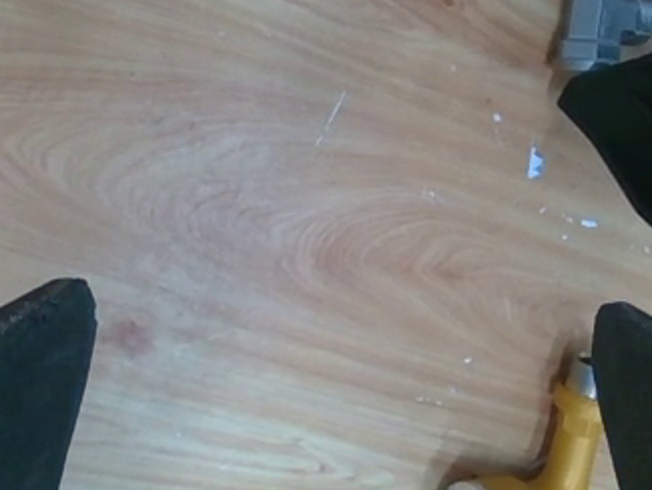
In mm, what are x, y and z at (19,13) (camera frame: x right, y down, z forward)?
(-93, -71, 262)

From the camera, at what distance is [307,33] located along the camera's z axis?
0.981ft

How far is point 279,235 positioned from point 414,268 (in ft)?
0.196

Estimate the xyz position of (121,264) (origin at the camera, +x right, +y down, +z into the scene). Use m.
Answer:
(-0.070, 0.006, 0.297)

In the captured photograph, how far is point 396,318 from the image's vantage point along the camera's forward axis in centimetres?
34.7

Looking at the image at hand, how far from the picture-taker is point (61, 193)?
28.3 centimetres

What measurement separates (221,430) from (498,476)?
0.124m

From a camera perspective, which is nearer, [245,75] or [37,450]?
[37,450]

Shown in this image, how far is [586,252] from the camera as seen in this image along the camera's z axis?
37.6 cm

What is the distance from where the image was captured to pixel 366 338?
1.129 ft

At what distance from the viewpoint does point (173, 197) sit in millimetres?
297

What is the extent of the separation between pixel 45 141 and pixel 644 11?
232 millimetres

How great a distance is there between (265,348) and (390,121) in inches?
3.80

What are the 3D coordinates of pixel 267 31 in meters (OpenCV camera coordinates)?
(-0.020, -0.073, 0.293)

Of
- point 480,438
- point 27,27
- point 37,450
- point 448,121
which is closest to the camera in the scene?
point 37,450

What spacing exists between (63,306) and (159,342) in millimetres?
177

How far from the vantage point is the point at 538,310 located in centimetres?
37.5

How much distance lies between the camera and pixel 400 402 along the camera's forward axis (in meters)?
0.360

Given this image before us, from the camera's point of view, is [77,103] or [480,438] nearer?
[77,103]

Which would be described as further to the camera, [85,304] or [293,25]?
[293,25]

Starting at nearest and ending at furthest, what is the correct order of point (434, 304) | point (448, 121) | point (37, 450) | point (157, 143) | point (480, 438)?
1. point (37, 450)
2. point (157, 143)
3. point (448, 121)
4. point (434, 304)
5. point (480, 438)

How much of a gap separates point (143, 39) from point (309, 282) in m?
0.108

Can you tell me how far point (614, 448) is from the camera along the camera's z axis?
0.134 metres
